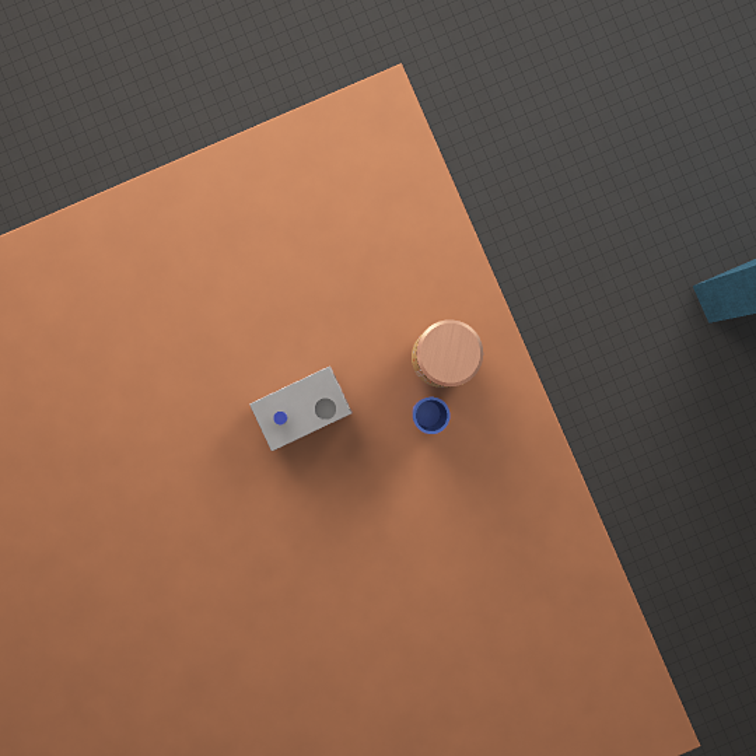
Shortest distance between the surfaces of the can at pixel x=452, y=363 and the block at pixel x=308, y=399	9.2 cm
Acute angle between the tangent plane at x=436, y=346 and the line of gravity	90°
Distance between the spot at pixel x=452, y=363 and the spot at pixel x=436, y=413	11.8 cm
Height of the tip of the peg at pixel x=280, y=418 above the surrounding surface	0.7 cm
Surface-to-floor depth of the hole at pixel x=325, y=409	1.8 cm
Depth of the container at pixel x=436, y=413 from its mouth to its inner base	6.2 cm
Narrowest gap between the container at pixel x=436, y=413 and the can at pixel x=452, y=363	1.4 cm
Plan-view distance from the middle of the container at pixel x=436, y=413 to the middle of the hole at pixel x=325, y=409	12.4 cm
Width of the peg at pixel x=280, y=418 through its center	1.6 cm
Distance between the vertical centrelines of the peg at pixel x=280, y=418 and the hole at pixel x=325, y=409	5.4 cm
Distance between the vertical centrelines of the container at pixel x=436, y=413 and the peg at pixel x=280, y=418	17.7 cm
